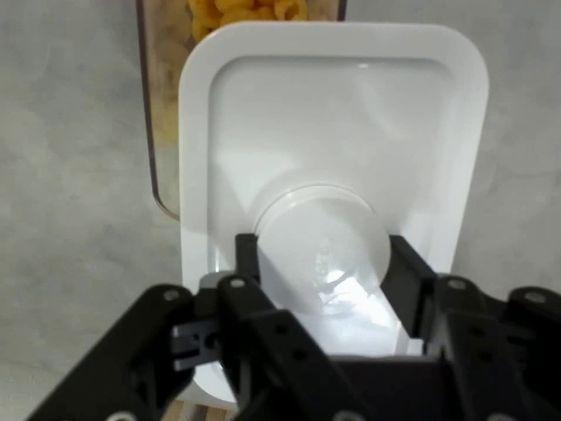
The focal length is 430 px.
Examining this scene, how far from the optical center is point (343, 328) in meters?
0.205

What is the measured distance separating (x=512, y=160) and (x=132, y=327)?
0.402 m

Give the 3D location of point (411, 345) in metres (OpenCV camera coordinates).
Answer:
(0.060, 0.062, 0.203)

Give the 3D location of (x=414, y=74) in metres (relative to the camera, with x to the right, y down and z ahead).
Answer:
(0.049, -0.050, 0.163)

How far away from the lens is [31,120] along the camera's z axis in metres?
0.384

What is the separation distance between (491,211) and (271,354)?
406mm

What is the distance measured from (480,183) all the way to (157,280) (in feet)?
1.135

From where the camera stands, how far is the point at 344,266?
0.542 feet

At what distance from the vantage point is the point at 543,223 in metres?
0.444

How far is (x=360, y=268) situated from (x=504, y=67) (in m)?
0.291

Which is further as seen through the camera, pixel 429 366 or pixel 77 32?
pixel 77 32

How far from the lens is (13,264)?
1.523ft

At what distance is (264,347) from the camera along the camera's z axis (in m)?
0.090

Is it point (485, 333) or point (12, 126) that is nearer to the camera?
point (485, 333)

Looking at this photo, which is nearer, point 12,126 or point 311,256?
point 311,256

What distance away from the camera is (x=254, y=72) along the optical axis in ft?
0.521

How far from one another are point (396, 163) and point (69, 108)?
321 mm

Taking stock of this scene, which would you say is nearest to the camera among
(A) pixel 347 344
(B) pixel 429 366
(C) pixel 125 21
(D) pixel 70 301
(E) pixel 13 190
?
(B) pixel 429 366

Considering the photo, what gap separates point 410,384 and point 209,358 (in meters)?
0.054

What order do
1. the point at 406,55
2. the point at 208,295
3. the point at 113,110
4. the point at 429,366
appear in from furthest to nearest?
the point at 113,110 → the point at 406,55 → the point at 208,295 → the point at 429,366

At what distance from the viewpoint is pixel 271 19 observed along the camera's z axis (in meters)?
0.315

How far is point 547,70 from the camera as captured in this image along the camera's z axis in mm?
373

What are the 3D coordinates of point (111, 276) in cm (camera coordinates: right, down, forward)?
(-19.1, 7.4, 47.4)
